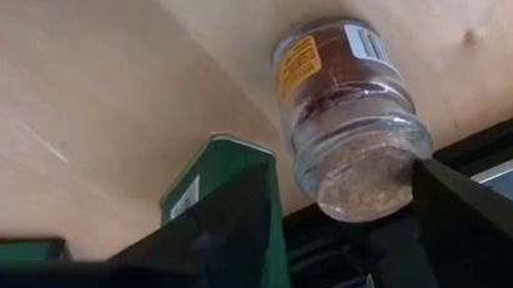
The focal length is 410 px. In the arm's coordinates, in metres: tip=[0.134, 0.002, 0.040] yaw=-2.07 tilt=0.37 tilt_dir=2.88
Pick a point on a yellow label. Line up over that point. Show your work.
Yellow label: pixel (299, 67)
Where the gripper would land: (347, 175)
Gap right in the picture: about -0.010 m
Gap up in the picture: about 0.012 m
Picture right, in the arm's axes = (cos(yaw), sin(yaw)) = (cos(-2.07), sin(-2.07)) = (-0.479, -0.878)
Picture up, in the arm's axes = (-sin(yaw), cos(yaw)) = (0.878, -0.479)
Move = gap right * picture right + gap up * picture up = -0.010 * (-0.479, -0.878) + 0.012 * (0.878, -0.479) = (0.015, 0.003) m
Target = tip + move = (0.134, 0.002) + (0.015, 0.003) = (0.149, 0.005) m
Distance to move = sqrt(0.015^2 + 0.003^2) = 0.015 m
Lined up before moving (within 0.02 m)? 0.015 < 0.02, so yes
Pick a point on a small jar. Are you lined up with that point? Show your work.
Small jar: pixel (355, 132)
Where the gripper would land: (347, 175)
Gap right in the picture: about 0.002 m
Gap up in the picture: about 0.013 m
Picture right, in the arm's axes = (cos(yaw), sin(yaw)) = (cos(-2.07), sin(-2.07)) = (-0.479, -0.878)
Picture up, in the arm's axes = (-sin(yaw), cos(yaw)) = (0.878, -0.479)
Move = gap right * picture right + gap up * picture up = 0.002 * (-0.479, -0.878) + 0.013 * (0.878, -0.479) = (0.010, -0.008) m
Target = tip + move = (0.134, 0.002) + (0.010, -0.008) = (0.144, -0.006) m
Distance to move = sqrt(0.010^2 + (-0.008)^2) = 0.013 m
Lined up (within 0.02 m)? 0.013 < 0.02, so yes
